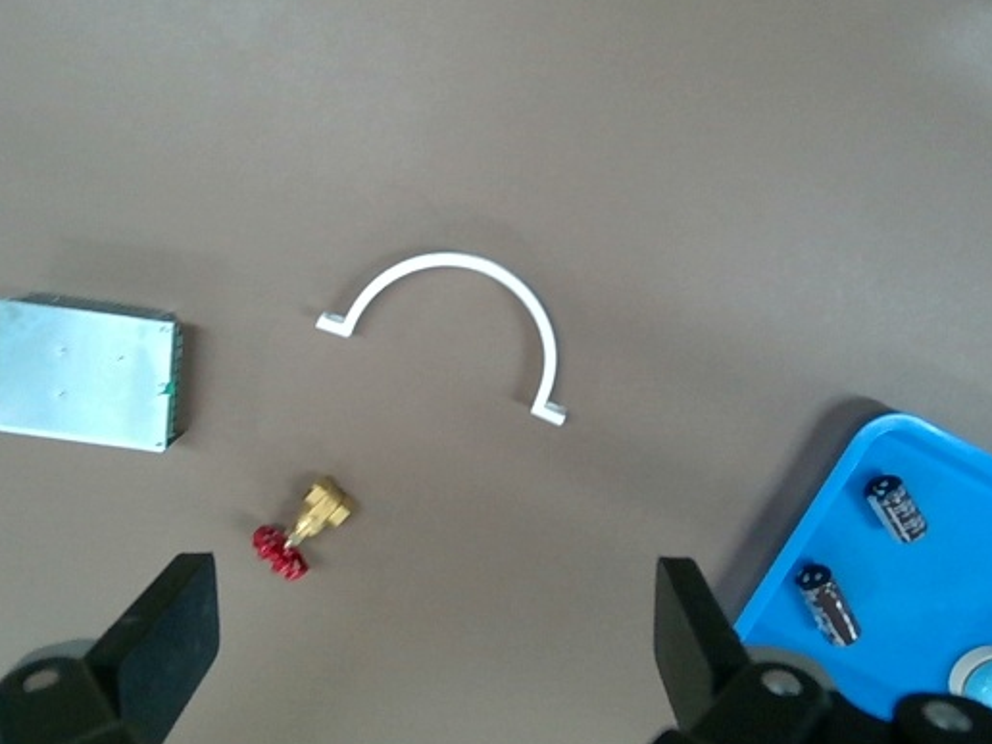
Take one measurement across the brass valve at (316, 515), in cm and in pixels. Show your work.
Actual size: about 6.1 cm
Edge pixels: (286, 545), (342, 490)
Apparent size = sqrt((342 - 286)^2 + (545 - 490)^2) = 78 px
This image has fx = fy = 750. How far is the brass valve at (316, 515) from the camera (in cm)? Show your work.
Depth = focal length * actual size / apparent size = 750 * 6.1 / 78 = 58.7 cm
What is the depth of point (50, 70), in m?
0.532
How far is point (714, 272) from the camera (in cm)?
56.8
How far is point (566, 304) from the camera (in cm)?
57.1
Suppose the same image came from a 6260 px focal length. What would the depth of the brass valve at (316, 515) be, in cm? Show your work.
Depth = focal length * actual size / apparent size = 6260 * 6.1 / 78 = 489.6 cm
